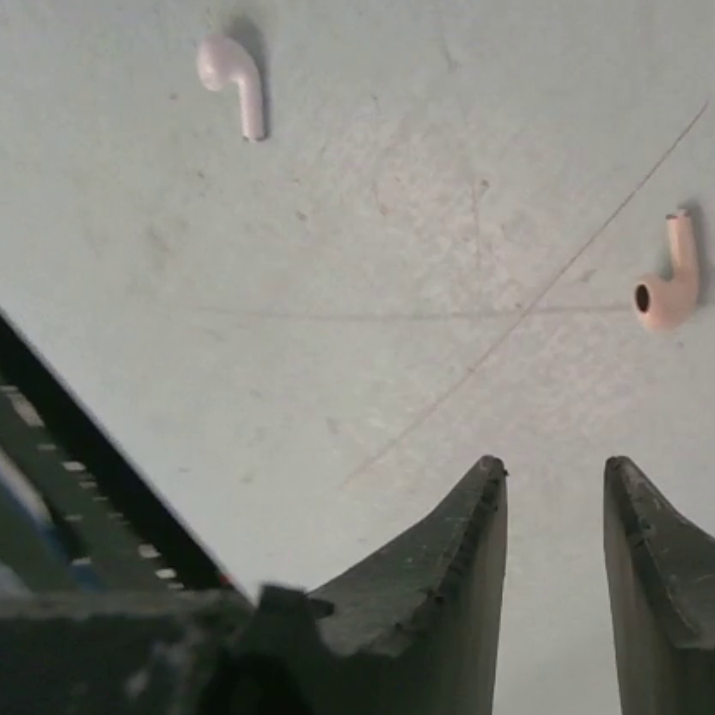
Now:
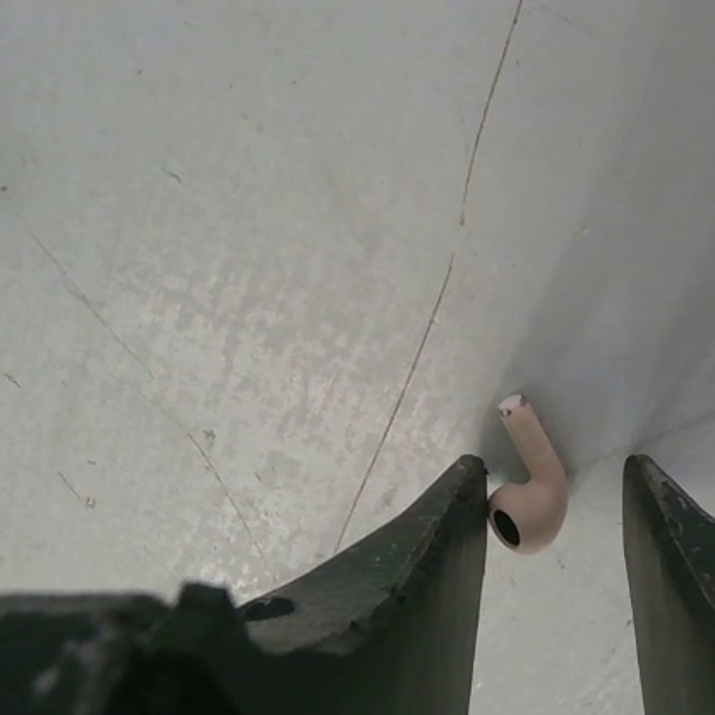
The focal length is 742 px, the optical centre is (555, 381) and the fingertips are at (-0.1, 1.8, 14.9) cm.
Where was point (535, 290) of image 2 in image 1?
out of view
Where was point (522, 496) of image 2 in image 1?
[662, 287]
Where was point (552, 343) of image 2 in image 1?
out of view
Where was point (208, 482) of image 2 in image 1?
[467, 220]
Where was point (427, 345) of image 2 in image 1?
[664, 162]
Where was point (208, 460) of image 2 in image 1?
[475, 203]
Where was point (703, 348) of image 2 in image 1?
out of view
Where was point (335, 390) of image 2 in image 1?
[585, 176]
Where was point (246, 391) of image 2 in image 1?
[523, 158]
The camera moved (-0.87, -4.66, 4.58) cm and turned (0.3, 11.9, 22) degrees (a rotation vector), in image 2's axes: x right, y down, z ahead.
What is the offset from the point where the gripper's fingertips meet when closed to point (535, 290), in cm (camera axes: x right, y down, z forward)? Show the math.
Match in image 1: out of view, so can't triangulate
Depth ≈ 13.5 cm
Right of the camera = (x - centre x) * depth / focal length = (535 - 555) * 13.5 / 742 = -0.4 cm
Down from the camera = (y - centre y) * depth / focal length = (290 - 381) * 13.5 / 742 = -1.7 cm
From the fingertips = (right, down, depth) - fingertips = (-0.4, -1.7, 13.5) - (-0.1, 1.8, 14.9) = (-0.3, -3.5, -1.4) cm
Between the fingers? no
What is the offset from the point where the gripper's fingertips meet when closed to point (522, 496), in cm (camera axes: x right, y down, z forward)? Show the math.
Match in image 1: (662, 287)
Lens distortion: small
Corrected for the turn = (662, 287) rotated by (-0.3, -11.9, -22) degrees = (469, 287)
Parallax in y = 287 - 496 = -209 px
Pixels from centre = 287 - 381 = -94 px
Depth = (focal length * move down - pixels from centre * move ahead) / parallax = (742 * (-4.66) - (-94) * 4.58) / (-209) = (-3457.72 - (-430.52)) / (-209) = -3027.2 / (-209) = 14.5 cm
Right of the camera = (x - centre x) * depth / focal length = (522 - 555) * 14.5 / 742 = -0.6 cm
Down from the camera = (y - centre y) * depth / focal length = (496 - 381) * 14.5 / 742 = 2.2 cm
From the fingertips = (right, down, depth) - fingertips = (-0.6, 2.2, 14.5) - (-0.1, 1.8, 14.9) = (-0.5, 0.4, -0.4) cm
Between the fingers? yes
